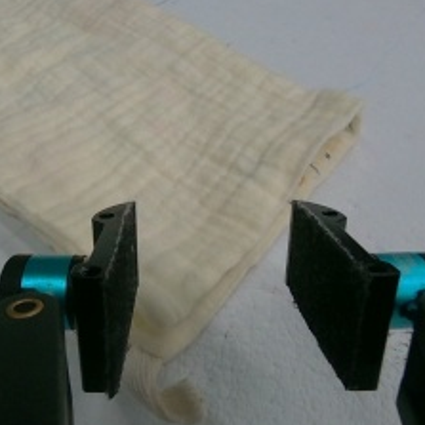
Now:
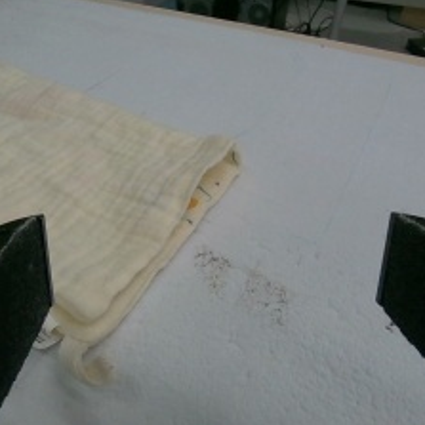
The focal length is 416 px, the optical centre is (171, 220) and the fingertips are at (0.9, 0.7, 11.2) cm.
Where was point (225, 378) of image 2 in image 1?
out of view
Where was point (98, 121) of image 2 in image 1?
[179, 48]
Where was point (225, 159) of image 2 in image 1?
[346, 126]
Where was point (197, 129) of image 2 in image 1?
[297, 71]
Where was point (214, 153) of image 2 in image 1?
[335, 117]
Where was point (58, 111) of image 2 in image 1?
[130, 27]
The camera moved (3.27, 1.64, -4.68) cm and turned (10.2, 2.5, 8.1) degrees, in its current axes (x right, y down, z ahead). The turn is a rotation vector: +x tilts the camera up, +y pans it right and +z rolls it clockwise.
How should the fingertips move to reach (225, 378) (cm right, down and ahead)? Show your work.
Same point in image 1: out of view, so can't triangulate
Estimated depth ≈ 15.7 cm
Right of the camera = (x − centre x) × depth / focal length = (225 − 171) × 15.7 / 416 = 2.0 cm
Down from the camera = (y − centre y) × depth / focal length = (378 − 220) × 15.7 / 416 = 6.0 cm
From the fingertips = (right, down, depth) − fingertips = (2.0, 6.0, 15.7) − (0.9, 0.7, 11.2) = (1.1, 5.3, 4.5) cm
Would the fingertips close on that exact spot? no
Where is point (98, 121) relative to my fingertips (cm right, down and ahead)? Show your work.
Same point in image 1: (179, 48)
Lens distortion: small
Without the rotation = (179, 48) rotated by (-10.2, -2.5, -8.1) degrees = (143, 131)
Shift in x = 143 − 98 = 45 px
Pixels from centre = 143 − 171 = -28 px
Depth = (focal length × move right − pixels from centre × move ahead) / shift = (416 × 3.27 − (-28) × (-4.68)) / 45 = (1360.32 − 131.04) / 45 = 1229.28 / 45 = 27.3 cm
Right of the camera = (x − centre x) × depth / focal length = (98 − 171) × 27.3 / 416 = -4.8 cm
Down from the camera = (y − centre y) × depth / focal length = (121 − 220) × 27.3 / 416 = -6.5 cm
From the fingertips = (right, down, depth) − fingertips = (-4.8, -6.5, 27.3) − (0.9, 0.7, 11.2) = (-5.7, -7.2, 16.1) cm
Would the fingertips close on that exact spot? no
